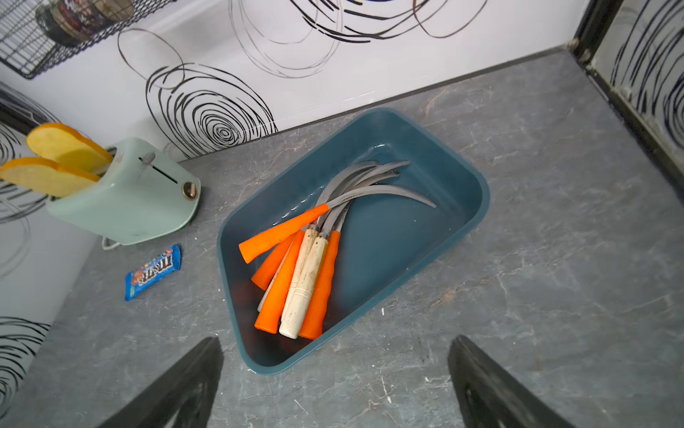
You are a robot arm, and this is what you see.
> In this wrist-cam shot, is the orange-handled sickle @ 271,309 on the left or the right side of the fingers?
Hmm, left.
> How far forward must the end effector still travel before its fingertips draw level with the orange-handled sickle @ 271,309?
The orange-handled sickle @ 271,309: 0.169 m.
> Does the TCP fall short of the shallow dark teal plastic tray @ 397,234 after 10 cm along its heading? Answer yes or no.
yes
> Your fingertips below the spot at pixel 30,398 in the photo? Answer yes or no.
No.
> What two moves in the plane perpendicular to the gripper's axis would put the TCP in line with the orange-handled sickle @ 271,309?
The sideways and vertical offset from the gripper's axis to the orange-handled sickle @ 271,309 is 0.087 m to the left and 0.161 m down.
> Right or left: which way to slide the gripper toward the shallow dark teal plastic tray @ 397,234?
Right, judging by the image.
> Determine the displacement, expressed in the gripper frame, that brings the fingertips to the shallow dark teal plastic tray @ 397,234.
Move 0.089 m to the right, 0.096 m down and 0.244 m forward.
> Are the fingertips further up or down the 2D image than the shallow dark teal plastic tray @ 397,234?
In the 2D image, the fingertips appear further down.
